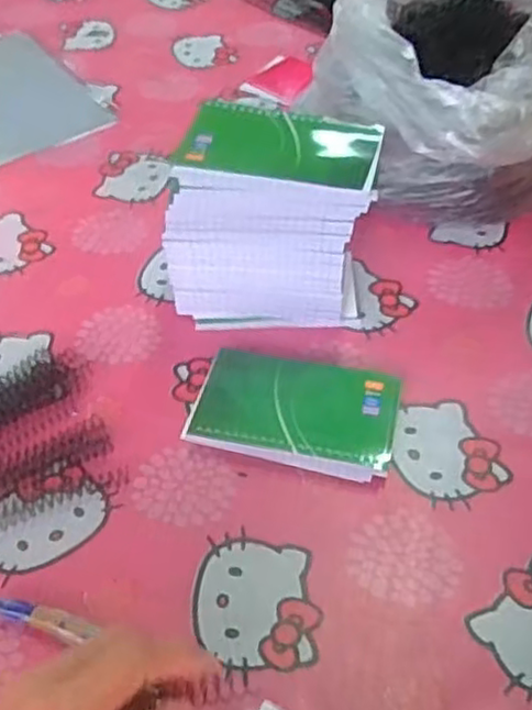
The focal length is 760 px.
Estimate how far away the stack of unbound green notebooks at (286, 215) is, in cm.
56.1
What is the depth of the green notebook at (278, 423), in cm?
52.9
